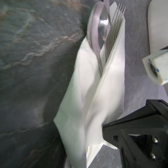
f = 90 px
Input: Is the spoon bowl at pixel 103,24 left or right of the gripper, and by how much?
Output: right by 1.6 centimeters
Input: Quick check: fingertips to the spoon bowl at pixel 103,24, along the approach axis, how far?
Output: about 6.3 centimeters
